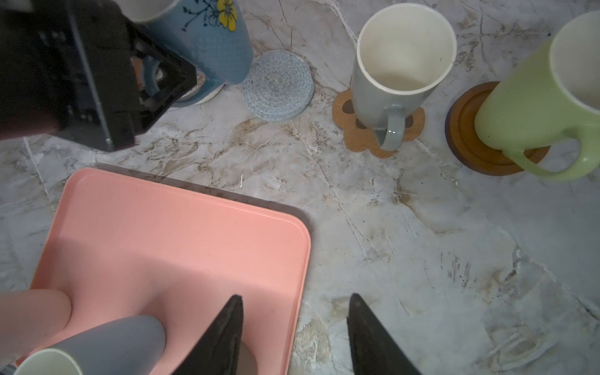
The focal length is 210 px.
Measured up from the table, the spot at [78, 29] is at 8.5 inches.
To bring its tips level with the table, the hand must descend 7.0 inches.
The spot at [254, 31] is 0.0 inches above the table.
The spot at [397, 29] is 3.6 inches above the table.
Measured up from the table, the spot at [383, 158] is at 0.0 inches.
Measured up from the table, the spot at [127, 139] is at 7.2 inches.
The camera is 11.0 inches above the table.
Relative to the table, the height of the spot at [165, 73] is 5.6 inches.
